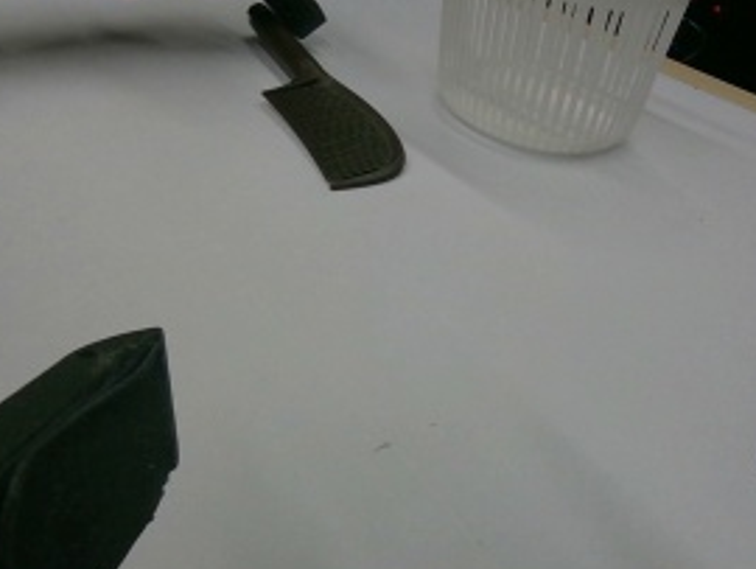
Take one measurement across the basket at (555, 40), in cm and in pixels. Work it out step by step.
Physical size: about 12.2 cm
Edges: (441, 65), (659, 65)
Size in pixels = 659 - 441 = 218 px
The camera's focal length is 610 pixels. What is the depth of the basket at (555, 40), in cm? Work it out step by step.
Depth = focal length * physical size / size in pixels = 610 * 12.2 / 218 = 34.1 cm
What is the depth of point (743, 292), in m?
0.27
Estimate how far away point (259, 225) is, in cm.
27.6
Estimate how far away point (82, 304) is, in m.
0.23
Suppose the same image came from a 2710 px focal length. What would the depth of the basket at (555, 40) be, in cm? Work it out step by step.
Depth = focal length * physical size / size in pixels = 2710 * 12.2 / 218 = 151.7 cm
